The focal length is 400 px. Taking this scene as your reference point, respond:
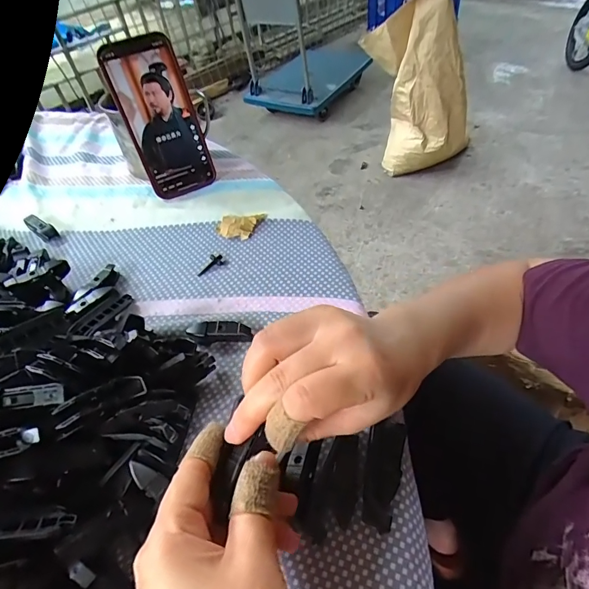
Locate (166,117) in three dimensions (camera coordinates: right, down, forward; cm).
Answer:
(-14.3, -19.8, 44.7)

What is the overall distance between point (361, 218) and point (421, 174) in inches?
16.01

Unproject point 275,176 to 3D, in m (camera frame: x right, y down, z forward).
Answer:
(-0.095, -0.584, 1.964)

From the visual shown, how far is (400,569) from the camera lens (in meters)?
0.219

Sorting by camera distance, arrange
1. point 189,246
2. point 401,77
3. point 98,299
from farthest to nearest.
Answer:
point 401,77, point 189,246, point 98,299

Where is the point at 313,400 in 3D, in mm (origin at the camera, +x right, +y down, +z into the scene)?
(8, 48, 179)

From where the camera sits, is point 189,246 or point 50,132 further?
point 50,132

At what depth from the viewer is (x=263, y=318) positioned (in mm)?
336

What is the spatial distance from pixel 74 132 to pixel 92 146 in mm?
68

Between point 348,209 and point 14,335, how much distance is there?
1.558 meters

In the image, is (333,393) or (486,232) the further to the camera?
(486,232)

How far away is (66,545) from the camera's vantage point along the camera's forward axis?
0.697ft

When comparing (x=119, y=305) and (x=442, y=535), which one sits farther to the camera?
(x=442, y=535)

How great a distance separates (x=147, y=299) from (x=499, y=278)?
1.044 feet

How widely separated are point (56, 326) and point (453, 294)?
1.011 feet

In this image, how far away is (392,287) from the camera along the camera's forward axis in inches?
55.50

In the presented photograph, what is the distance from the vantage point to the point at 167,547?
0.162m

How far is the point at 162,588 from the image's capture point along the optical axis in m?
0.152

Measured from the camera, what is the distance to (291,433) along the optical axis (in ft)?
0.606

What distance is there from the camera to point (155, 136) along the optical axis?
44.9 cm

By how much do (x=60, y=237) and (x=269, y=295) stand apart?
0.261m

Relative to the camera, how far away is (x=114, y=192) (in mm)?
493

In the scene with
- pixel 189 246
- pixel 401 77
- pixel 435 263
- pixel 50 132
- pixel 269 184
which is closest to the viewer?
pixel 189 246
